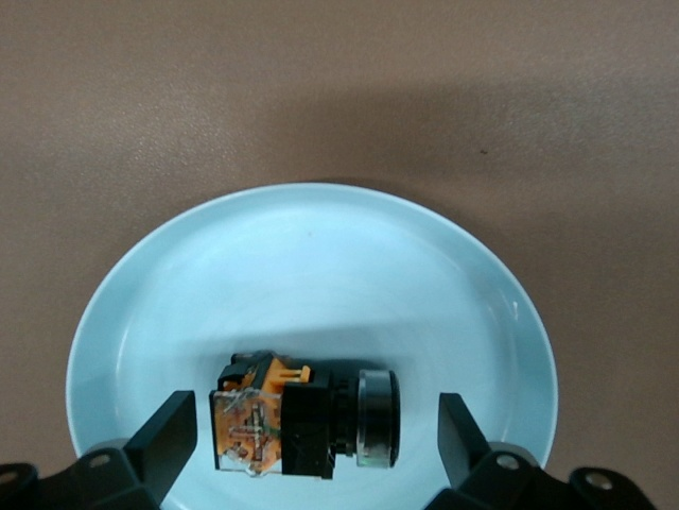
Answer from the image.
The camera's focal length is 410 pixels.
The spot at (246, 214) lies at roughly 14.5 centimeters from the camera.
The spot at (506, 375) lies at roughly 16.4 centimeters from the camera.
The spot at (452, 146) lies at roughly 15.0 centimeters from the camera.
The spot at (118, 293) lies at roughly 14.8 centimeters from the camera.
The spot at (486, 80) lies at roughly 14.4 centimeters from the camera.
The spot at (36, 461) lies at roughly 18.5 centimeters from the camera.
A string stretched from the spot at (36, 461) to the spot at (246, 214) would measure 15.5 centimeters.
